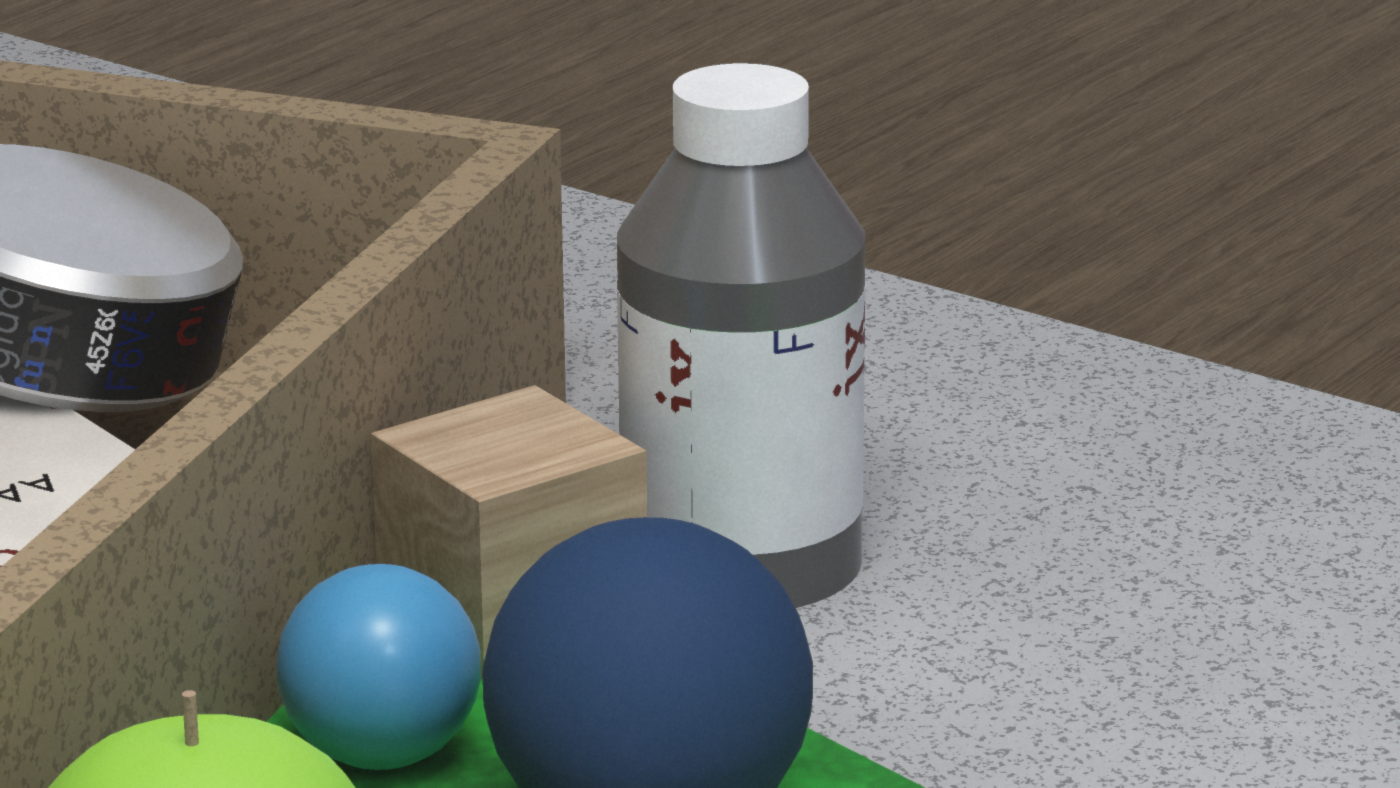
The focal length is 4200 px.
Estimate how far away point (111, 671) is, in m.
0.827
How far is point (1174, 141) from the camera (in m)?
3.877
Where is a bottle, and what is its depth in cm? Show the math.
Pixel: (748, 332)
Edges: (618, 334), (864, 336)
Size in pixels = √((864 - 618)² + (336 - 334)²) = 246 px
Physical size ≈ 5.5 cm
Depth = focal length × physical size / size in pixels = 4200 × 5.5 / 246 = 93.9 cm
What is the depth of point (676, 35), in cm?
415.5
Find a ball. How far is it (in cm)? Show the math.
Pixel: (648, 664)
Edges: (486, 652), (810, 652)
Size in pixels = 810 - 486 = 324 px
Physical size ≈ 6.4 cm
Depth = focal length × physical size / size in pixels = 4200 × 6.4 / 324 = 83.0 cm
